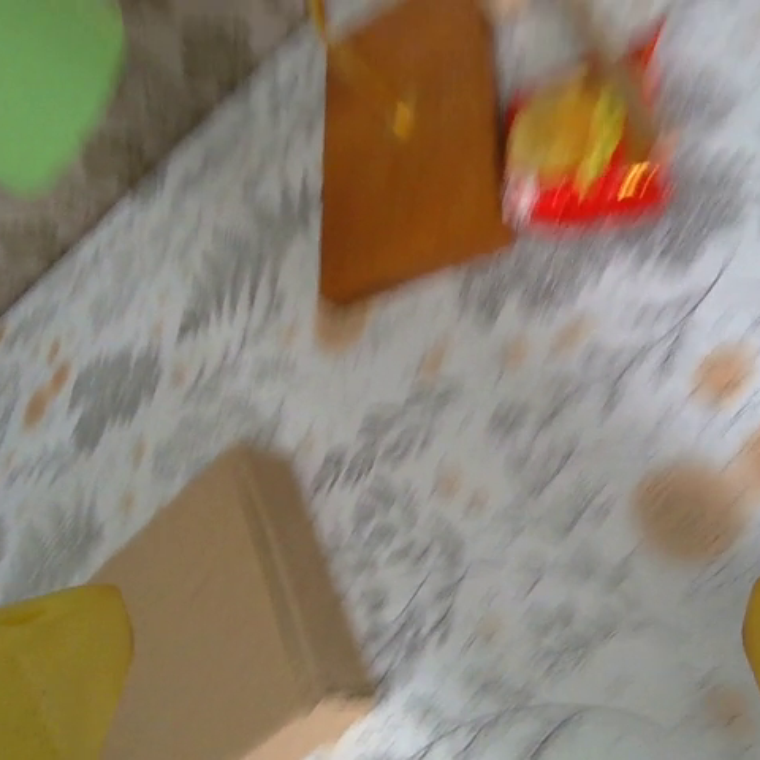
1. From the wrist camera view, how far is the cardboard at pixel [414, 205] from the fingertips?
27 centimetres.
